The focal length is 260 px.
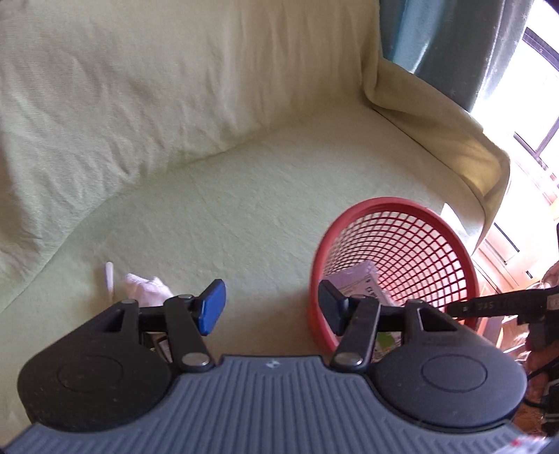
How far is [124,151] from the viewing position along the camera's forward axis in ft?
1.209

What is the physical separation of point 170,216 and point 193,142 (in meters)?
0.149

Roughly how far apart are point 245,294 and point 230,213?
6.17 inches

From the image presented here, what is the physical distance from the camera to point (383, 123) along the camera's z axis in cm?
71.3

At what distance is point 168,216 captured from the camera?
46.8 centimetres

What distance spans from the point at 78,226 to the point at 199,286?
31.8 cm

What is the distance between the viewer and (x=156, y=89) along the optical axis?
326 millimetres

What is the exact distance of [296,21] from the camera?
0.416m

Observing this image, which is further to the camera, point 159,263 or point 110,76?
point 159,263

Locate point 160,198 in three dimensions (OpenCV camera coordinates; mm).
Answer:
(-233, -60, 486)

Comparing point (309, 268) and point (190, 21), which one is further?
point (309, 268)

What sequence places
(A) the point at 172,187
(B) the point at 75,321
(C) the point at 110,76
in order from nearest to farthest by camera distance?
(C) the point at 110,76 → (B) the point at 75,321 → (A) the point at 172,187

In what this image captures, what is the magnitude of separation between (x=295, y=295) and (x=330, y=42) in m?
0.603

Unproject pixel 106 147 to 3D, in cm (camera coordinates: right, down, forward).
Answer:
(-26.8, -12.8, 33.3)

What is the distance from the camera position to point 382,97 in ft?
2.287

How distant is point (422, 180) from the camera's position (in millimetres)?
597

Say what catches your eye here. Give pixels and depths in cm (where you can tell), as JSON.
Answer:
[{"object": "box", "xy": [363, 286]}, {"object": "crumpled white tissue", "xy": [147, 292], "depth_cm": 35.0}, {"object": "thin white stick", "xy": [109, 279], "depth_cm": 39.7}, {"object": "basket", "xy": [384, 204], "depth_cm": 26.9}]

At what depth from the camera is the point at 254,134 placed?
0.578 metres
